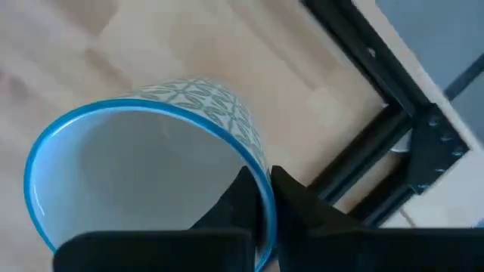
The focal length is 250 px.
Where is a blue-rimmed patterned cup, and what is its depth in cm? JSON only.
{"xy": [104, 187], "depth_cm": 11.5}
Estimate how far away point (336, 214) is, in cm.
6.5
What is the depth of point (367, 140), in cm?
21.6
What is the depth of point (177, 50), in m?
0.18
